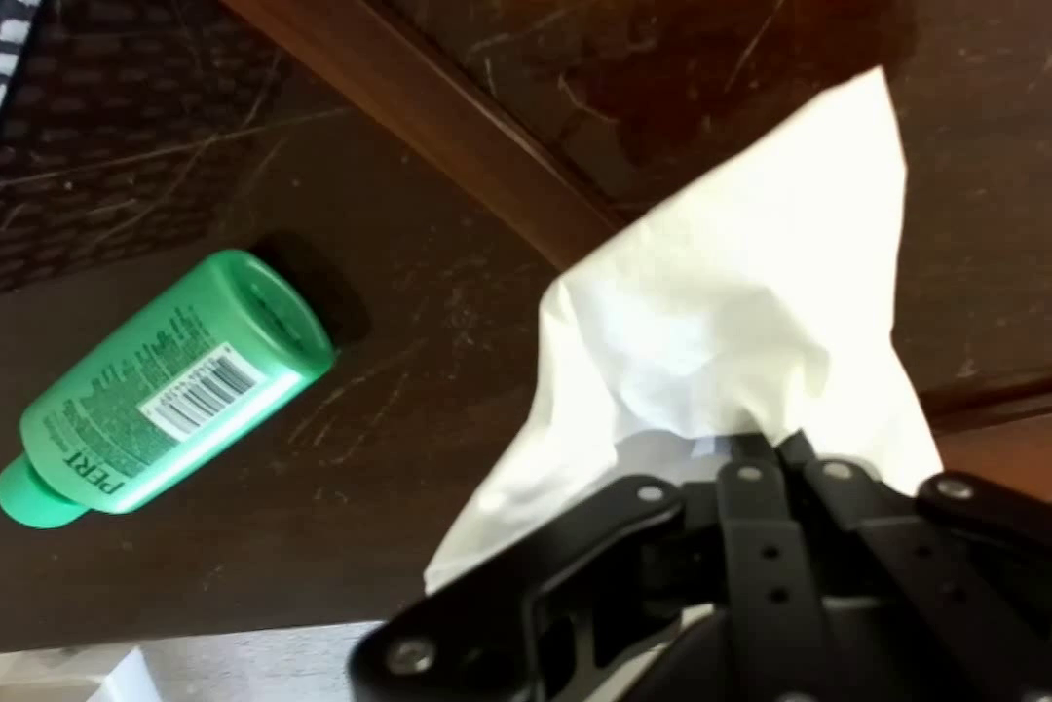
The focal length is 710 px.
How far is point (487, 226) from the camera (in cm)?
17.8
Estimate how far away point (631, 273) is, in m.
0.136
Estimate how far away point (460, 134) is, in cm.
16.9
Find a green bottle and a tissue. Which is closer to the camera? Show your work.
Green bottle: pixel (170, 390), depth ≈ 17.3 cm
Tissue: pixel (740, 302), depth ≈ 13.6 cm
Compare the depths: 13.6 < 17.3
Answer: tissue
